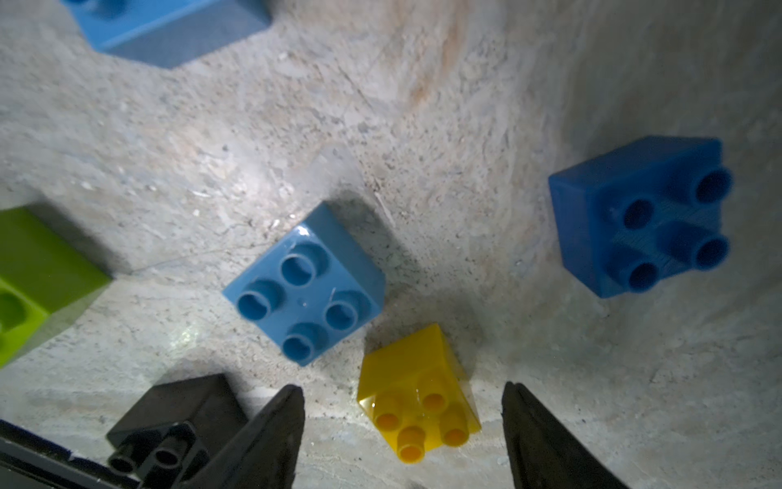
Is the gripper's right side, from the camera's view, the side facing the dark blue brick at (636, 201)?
yes
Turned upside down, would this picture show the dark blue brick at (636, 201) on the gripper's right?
no
